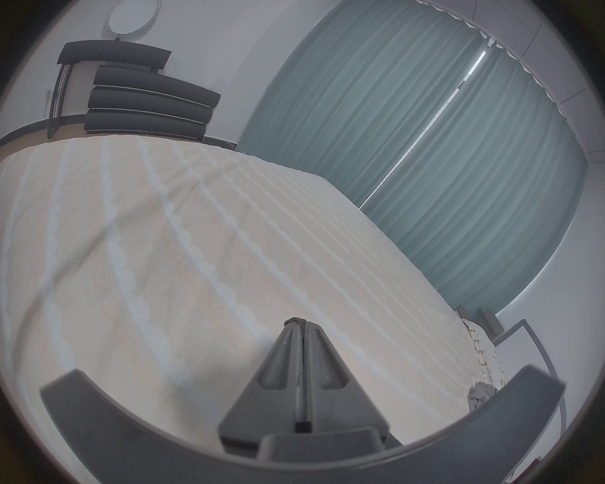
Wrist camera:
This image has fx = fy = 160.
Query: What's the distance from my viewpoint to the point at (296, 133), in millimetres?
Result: 1420
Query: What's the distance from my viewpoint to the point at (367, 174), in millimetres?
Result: 1225
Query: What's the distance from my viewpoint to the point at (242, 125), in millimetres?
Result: 1647
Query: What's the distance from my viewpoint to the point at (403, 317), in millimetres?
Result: 326
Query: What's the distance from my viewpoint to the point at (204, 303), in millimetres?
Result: 128
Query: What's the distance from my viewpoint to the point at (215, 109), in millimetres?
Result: 1293
